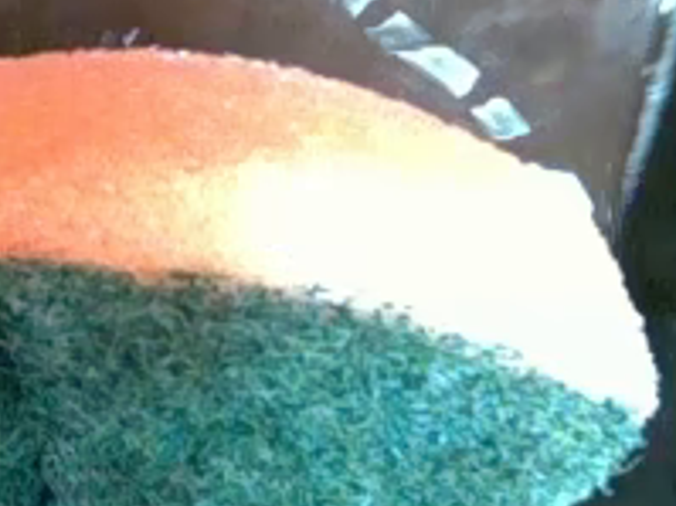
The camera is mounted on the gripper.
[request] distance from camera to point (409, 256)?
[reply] Approx. 0.065m
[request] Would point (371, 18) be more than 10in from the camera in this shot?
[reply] No
